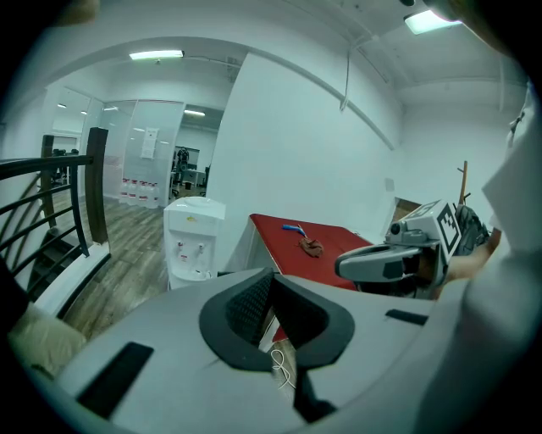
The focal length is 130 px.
- From where the camera stands, is the point at (174, 146) or the point at (190, 166) closer?
(1) the point at (174, 146)
(2) the point at (190, 166)
- (1) the point at (174, 146)
- Would you say the point at (372, 204) or the point at (286, 154) is farther from the camera?
(1) the point at (286, 154)
(2) the point at (372, 204)
- (2) the point at (372, 204)
- Please report the distance between the lens and the point at (172, 174).
(1) 6 ft
(2) 9 ft
- (2) 9 ft
- I'd like the distance from the camera to the point at (323, 137).
(1) 8 ft
(2) 17 ft
(3) 4 ft
(4) 36 ft
- (3) 4 ft
- How far is the point at (239, 227) from me, looking through this camera?
(1) 1 ft
(2) 4 ft
(3) 2 ft
- (2) 4 ft
- What's the straight distance from the point at (190, 166) over to the point at (174, 146)?
(1) 8 ft
(2) 11 ft
- (1) 8 ft
